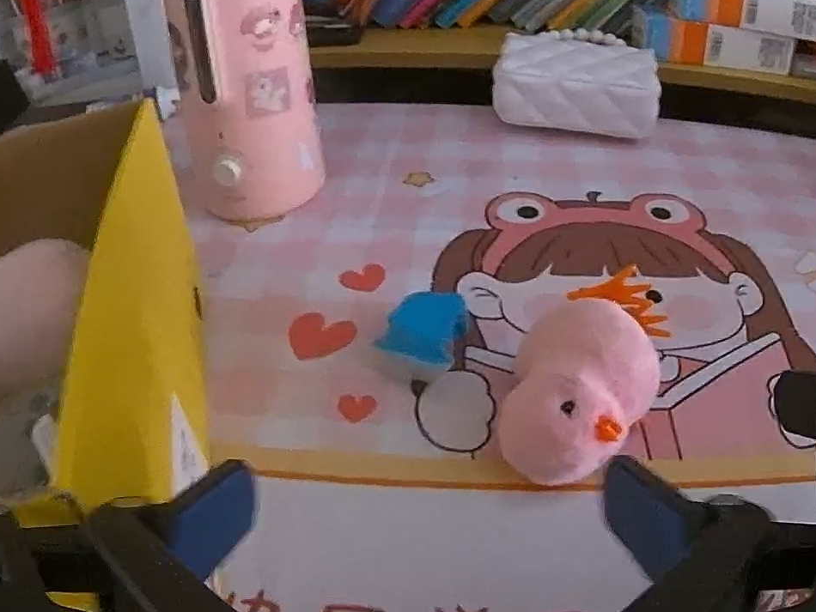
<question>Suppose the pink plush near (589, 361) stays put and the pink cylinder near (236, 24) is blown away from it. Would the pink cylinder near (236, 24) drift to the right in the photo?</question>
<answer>no</answer>
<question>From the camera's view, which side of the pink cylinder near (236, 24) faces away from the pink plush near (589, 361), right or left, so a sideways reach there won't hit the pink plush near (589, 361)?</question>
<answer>left</answer>
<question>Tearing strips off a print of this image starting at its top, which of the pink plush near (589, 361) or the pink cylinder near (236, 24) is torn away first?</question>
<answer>the pink cylinder</answer>
